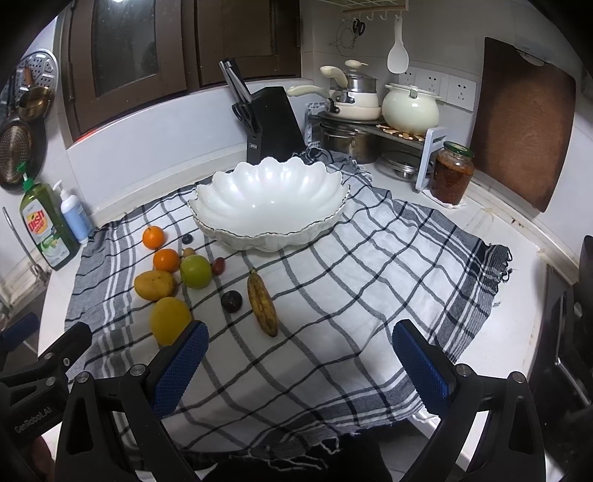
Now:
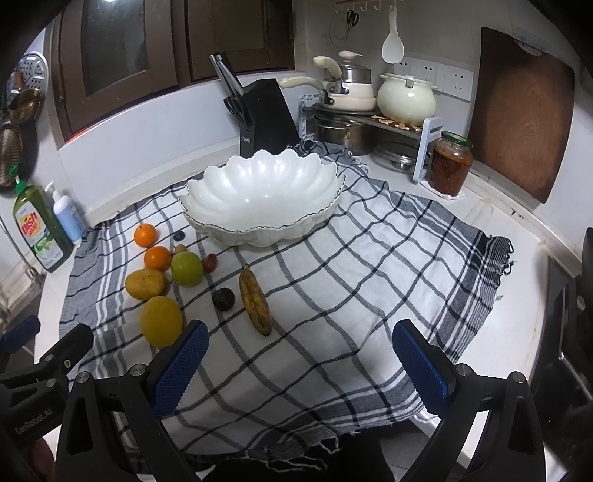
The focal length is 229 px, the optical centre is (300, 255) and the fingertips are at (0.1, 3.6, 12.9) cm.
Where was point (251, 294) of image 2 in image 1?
[259, 297]
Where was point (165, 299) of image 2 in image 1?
[174, 300]
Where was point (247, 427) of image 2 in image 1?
[251, 426]
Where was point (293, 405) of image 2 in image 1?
[297, 404]
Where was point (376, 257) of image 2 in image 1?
[378, 264]
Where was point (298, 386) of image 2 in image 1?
[302, 386]
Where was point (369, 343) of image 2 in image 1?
[371, 345]
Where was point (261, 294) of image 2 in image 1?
[268, 298]
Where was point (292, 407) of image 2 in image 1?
[296, 406]
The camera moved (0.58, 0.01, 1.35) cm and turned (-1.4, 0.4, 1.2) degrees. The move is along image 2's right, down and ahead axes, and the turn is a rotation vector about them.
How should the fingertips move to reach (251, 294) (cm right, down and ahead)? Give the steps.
Same point in image 1: (259, 297)
Lens distortion: small
Without the rotation = (259, 297) rotated by (1.4, -0.4, -1.2) degrees = (258, 292)
Parallax in x = 258 − 251 = 7 px, too small to triangulate
Depth ≈ 25.6 cm
Right of the camera ≈ -5.5 cm
Down from the camera ≈ 4.6 cm
Offset = (right, down, depth) − fingertips = (-5.5, 4.6, 25.6) − (0.1, 3.6, 12.9) = (-5.6, 1.0, 12.7) cm
Would the fingertips close on that exact spot? no
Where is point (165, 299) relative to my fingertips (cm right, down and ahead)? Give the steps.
Same point in image 1: (174, 300)
Lens distortion: too large to triangulate
Depth ≈ 23.3 cm
Right of the camera ≈ -15.9 cm
Down from the camera ≈ 5.2 cm
Offset = (right, down, depth) − fingertips = (-15.9, 5.2, 23.3) − (0.1, 3.6, 12.9) = (-16.0, 1.6, 10.4) cm
Would the fingertips close on that exact spot? no
